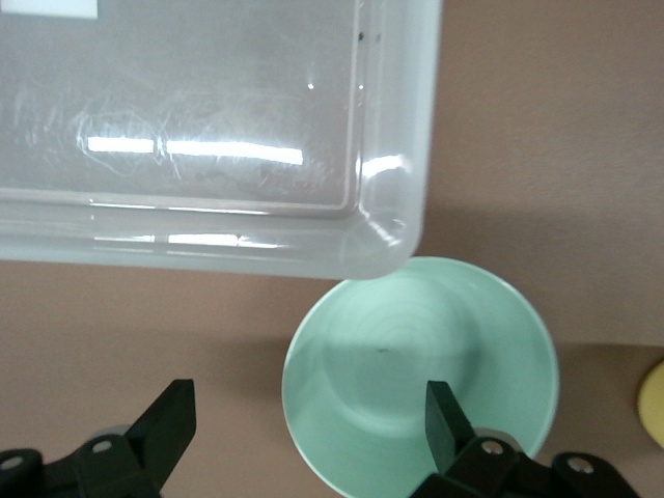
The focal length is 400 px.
Vertical fingertip aim correction toward the mint-green bowl located at (x=441, y=319) (wrist cam) ... Up
end effector lateral offset to the mint-green bowl located at (x=441, y=319) ... 67 millimeters to the right
end effector approach offset of the mint-green bowl located at (x=441, y=319) ... 53 millimeters
